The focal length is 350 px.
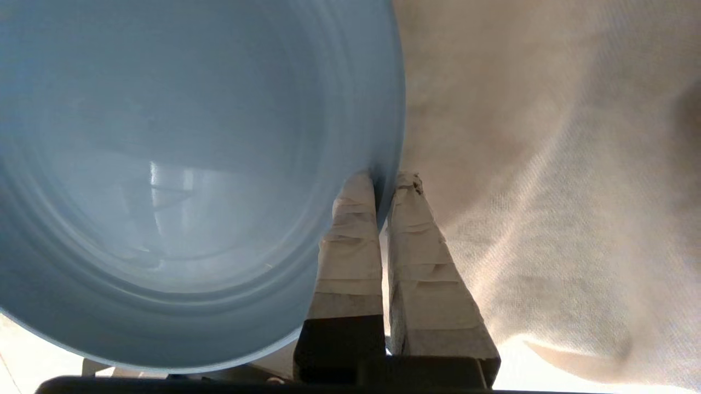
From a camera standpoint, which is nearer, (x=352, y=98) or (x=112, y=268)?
(x=352, y=98)

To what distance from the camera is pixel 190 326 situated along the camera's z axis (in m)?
0.189

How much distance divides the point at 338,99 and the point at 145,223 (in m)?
0.131

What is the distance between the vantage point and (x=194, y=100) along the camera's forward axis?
17.6 cm

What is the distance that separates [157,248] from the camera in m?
0.201

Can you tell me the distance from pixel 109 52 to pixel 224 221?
0.099 metres

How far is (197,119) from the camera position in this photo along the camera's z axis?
0.588ft

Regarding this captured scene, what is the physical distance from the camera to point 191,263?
0.201 meters

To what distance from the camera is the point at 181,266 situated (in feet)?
0.662

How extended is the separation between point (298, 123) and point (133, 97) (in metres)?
0.087

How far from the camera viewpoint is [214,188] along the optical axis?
18.9cm

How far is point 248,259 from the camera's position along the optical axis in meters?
0.197

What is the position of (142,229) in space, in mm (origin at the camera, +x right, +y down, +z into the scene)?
(-119, 18, 198)

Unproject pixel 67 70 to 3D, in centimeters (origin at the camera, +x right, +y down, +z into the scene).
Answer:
(-14.1, -6.3, 17.3)

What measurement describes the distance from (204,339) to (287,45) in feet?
0.505

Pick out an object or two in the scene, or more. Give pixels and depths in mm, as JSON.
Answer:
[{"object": "plate", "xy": [181, 181], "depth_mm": 189}]
